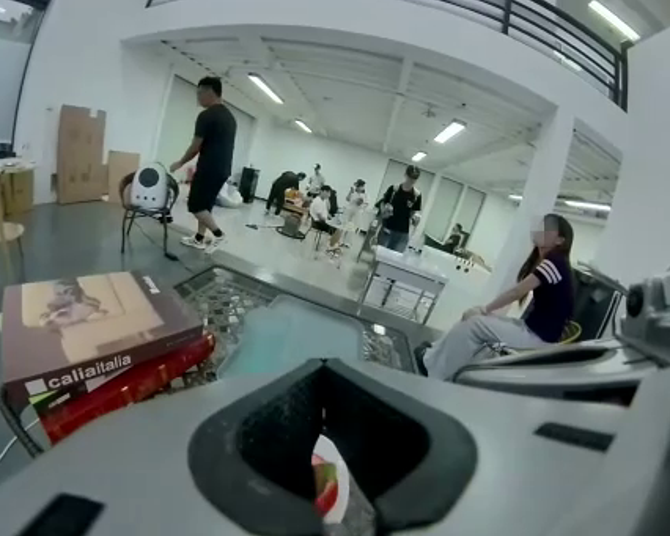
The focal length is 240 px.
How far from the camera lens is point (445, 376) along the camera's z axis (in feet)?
4.629

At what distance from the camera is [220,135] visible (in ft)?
5.647

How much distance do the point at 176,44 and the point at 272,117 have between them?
293.7 centimetres

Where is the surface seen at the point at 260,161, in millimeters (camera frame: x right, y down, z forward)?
(-1859, -2682, 5402)

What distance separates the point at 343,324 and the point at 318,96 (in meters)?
4.619

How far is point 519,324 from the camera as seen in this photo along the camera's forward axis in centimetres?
117.1

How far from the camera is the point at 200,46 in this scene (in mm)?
2396

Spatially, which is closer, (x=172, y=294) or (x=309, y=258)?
(x=172, y=294)

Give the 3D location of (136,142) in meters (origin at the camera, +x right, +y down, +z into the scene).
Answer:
(-3.161, -1.967, 2.729)

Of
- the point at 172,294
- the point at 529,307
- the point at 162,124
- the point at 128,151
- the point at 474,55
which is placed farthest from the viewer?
the point at 162,124

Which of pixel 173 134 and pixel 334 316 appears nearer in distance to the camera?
pixel 334 316

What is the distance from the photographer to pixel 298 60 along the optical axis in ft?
8.630

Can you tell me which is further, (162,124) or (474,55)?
(162,124)

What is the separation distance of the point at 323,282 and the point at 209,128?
221.8 cm

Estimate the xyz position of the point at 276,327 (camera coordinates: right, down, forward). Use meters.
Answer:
(-0.095, 0.099, 0.378)

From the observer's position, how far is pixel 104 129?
2.054 m

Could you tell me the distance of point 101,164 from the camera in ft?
7.232

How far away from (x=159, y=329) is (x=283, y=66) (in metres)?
4.188

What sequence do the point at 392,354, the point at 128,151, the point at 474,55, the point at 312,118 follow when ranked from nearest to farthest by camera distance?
the point at 392,354, the point at 474,55, the point at 128,151, the point at 312,118

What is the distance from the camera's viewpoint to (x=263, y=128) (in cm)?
518.8

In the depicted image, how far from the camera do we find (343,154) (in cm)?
520.1

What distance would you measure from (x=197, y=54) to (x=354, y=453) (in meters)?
5.001

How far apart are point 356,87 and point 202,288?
3.855 m
